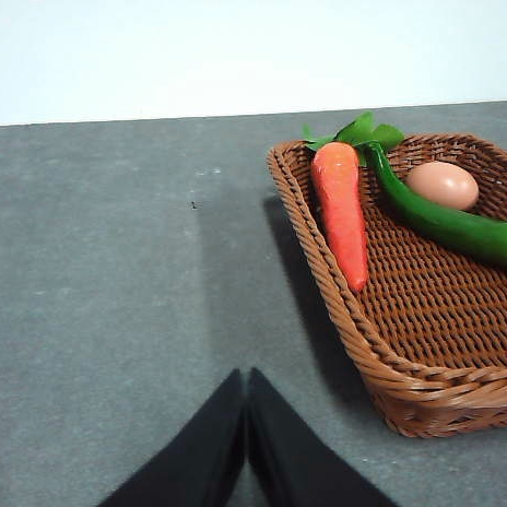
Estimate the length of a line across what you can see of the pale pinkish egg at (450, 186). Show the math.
Real size ≈ 5.7 cm
Opposite edges: (414, 168), (476, 199)
Size in pixels = √((476 - 414)² + (199 - 168)²) = 69 px
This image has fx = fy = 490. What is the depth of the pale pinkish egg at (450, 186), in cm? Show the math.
Depth = focal length · real size / size in pixels = 490 · 5.7 / 69 = 40.5 cm
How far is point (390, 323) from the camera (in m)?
0.311
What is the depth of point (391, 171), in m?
0.426
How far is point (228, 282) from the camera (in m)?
0.371
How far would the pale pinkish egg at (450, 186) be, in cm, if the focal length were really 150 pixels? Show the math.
Depth = focal length · real size / size in pixels = 150 · 5.7 / 69 = 12.4 cm
